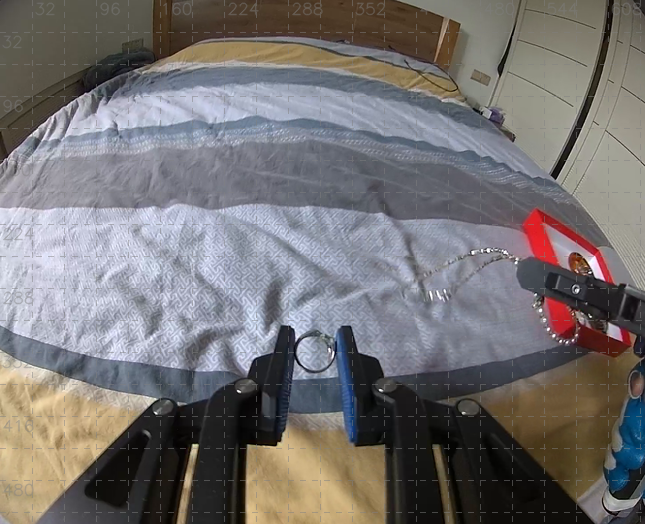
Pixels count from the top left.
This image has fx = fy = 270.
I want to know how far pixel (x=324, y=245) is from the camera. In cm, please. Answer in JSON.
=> {"result_cm": 25.2}
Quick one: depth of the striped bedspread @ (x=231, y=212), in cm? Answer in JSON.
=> {"result_cm": 26.2}
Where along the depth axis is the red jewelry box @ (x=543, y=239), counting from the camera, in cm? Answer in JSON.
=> {"result_cm": 28.4}
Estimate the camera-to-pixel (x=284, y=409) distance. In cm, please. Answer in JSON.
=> {"result_cm": 7.8}
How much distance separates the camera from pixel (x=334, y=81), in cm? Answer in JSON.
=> {"result_cm": 76.9}
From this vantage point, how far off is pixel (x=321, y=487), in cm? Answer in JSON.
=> {"result_cm": 12.2}
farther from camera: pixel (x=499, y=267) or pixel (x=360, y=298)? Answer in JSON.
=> {"result": "pixel (x=499, y=267)"}
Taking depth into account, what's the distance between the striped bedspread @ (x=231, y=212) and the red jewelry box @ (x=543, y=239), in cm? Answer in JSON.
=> {"result_cm": 39.7}
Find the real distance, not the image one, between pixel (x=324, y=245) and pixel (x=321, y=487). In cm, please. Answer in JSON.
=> {"result_cm": 19.7}
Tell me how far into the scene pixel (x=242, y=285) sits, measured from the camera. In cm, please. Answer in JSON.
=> {"result_cm": 20.7}
